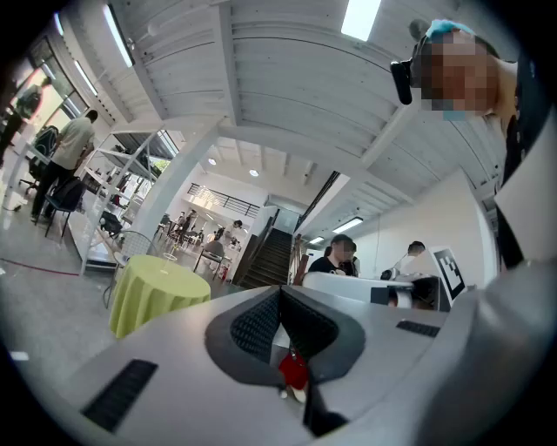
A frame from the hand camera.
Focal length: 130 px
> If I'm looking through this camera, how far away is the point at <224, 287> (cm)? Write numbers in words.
two hundred forty-two centimetres
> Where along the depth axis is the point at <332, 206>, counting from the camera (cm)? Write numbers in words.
two hundred sixty-nine centimetres
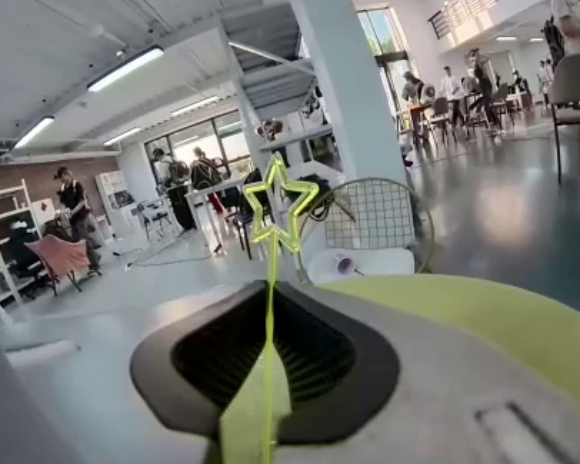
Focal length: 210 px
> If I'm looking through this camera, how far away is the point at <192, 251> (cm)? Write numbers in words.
two hundred eighty-eight centimetres
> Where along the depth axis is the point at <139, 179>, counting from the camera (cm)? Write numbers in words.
four hundred eleven centimetres
